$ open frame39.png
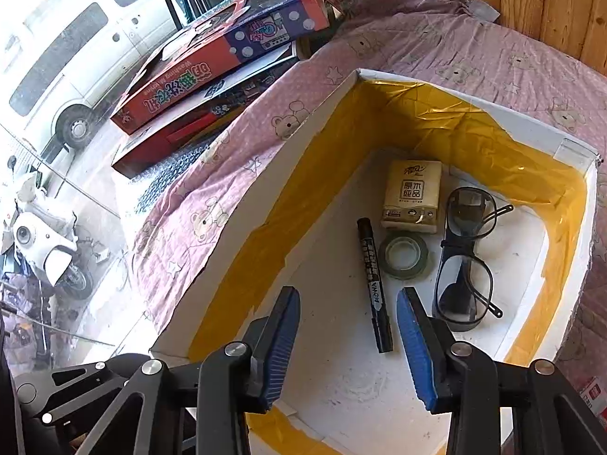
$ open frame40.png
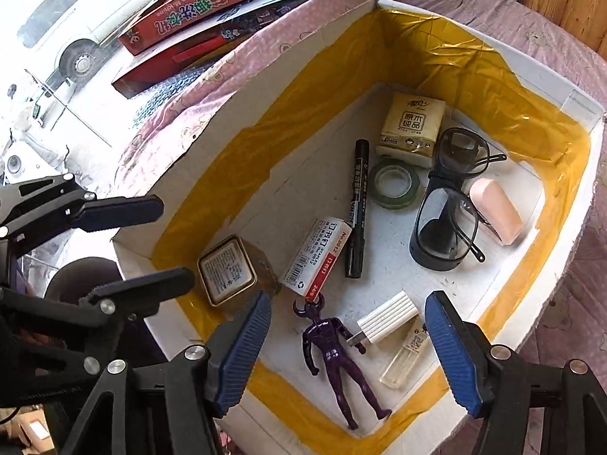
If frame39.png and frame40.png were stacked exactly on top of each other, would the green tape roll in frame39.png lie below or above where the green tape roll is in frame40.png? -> Below.
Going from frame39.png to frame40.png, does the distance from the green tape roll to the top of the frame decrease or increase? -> Decrease.
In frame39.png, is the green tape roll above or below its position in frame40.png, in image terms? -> Below.
